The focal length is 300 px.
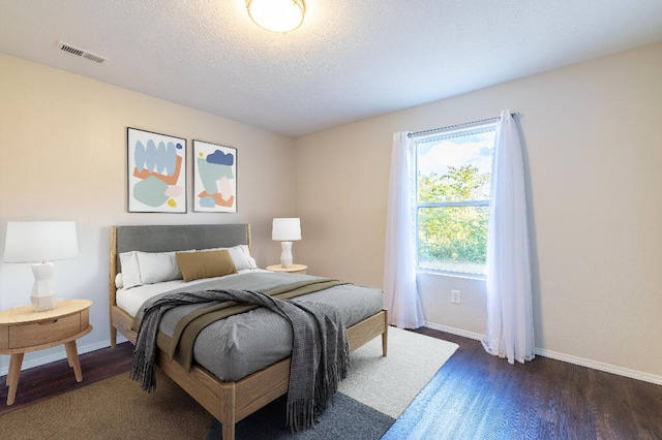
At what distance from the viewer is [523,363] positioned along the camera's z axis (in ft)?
8.51

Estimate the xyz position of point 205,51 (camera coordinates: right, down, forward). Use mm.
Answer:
(-973, -1309, 2352)

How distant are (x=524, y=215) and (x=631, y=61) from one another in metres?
1.38

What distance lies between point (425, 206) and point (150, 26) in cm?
298

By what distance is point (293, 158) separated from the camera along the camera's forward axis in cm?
478

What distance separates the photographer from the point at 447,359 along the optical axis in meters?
2.64

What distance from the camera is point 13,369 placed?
6.73 ft

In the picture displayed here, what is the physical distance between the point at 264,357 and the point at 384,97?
110 inches

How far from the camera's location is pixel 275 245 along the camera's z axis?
450 cm

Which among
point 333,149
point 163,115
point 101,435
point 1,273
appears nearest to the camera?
point 101,435

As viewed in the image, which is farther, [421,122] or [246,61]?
[421,122]

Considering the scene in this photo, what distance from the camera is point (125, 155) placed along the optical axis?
3.02 meters

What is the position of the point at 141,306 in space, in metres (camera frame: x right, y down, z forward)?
(-1.47, 0.67, 2.35)

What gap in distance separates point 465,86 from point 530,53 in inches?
25.1

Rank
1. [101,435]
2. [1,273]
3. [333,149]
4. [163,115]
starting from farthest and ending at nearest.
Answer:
[333,149] > [163,115] > [1,273] > [101,435]

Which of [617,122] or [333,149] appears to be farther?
[333,149]

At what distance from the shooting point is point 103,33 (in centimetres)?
213

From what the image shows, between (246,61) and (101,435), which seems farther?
(246,61)

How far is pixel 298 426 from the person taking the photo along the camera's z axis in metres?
1.69

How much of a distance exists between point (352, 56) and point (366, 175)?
1.69 metres

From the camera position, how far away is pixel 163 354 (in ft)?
6.25

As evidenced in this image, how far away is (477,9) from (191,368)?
2732mm

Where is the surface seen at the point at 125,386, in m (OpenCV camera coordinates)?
(-1.48, 1.21, 2.20)
